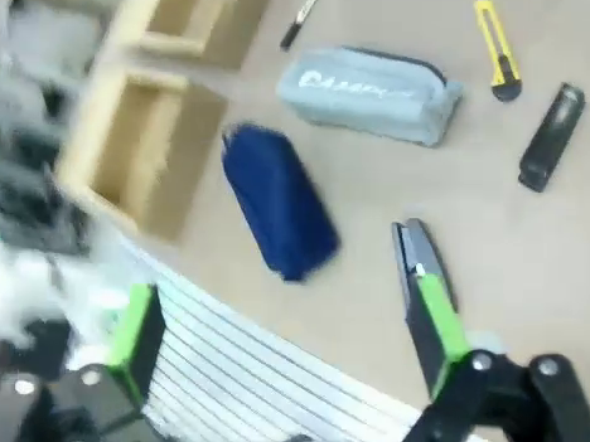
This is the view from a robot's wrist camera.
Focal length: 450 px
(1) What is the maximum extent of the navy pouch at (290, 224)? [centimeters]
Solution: 20.7cm.
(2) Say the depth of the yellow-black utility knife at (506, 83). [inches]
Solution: 18.0in.
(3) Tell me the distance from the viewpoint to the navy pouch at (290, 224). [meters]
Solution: 0.515m.
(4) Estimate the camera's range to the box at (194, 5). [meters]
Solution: 0.851m.
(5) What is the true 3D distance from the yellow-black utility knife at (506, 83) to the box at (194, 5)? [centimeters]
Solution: 61.2cm.
